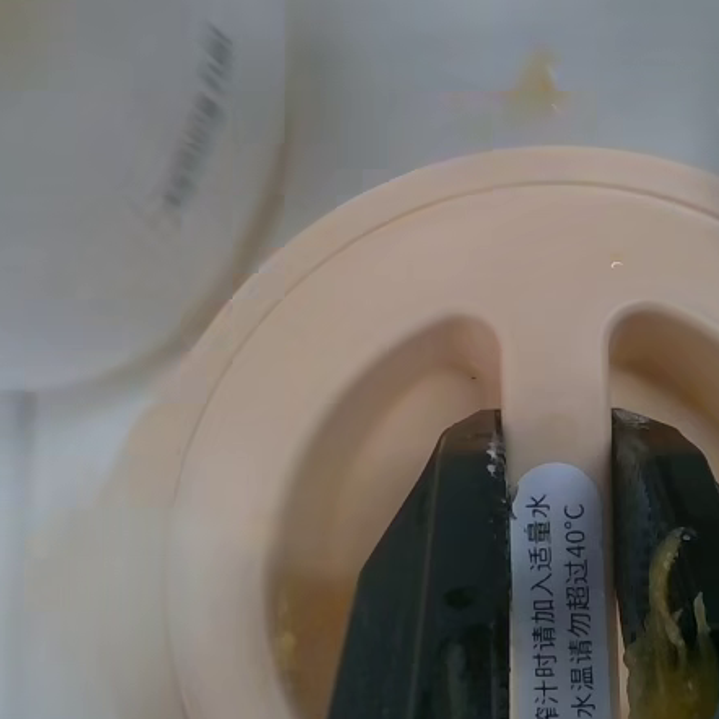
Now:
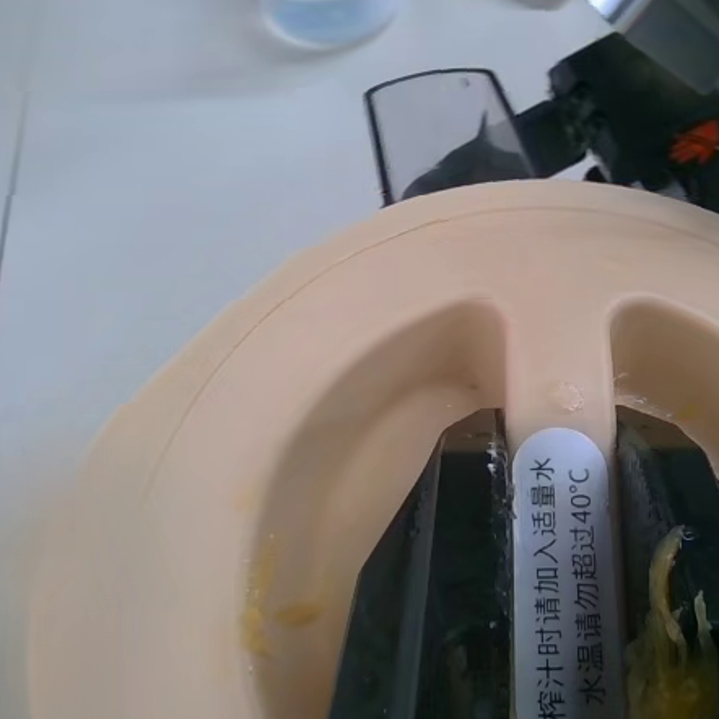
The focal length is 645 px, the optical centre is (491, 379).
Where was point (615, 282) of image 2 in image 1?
moved
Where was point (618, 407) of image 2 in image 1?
moved
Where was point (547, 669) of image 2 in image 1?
moved
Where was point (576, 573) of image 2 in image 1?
moved
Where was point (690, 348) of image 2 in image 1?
moved
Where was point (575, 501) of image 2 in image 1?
moved
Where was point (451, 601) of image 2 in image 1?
on the gripper
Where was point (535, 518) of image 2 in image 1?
moved
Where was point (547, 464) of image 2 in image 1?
moved
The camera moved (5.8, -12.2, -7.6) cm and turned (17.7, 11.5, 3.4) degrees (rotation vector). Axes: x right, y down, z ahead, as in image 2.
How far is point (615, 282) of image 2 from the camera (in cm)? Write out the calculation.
In image 1: it moved, so can't triangulate
Depth ≈ 10.6 cm
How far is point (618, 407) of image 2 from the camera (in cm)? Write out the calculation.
In image 1: it moved, so can't triangulate
Depth ≈ 9.7 cm
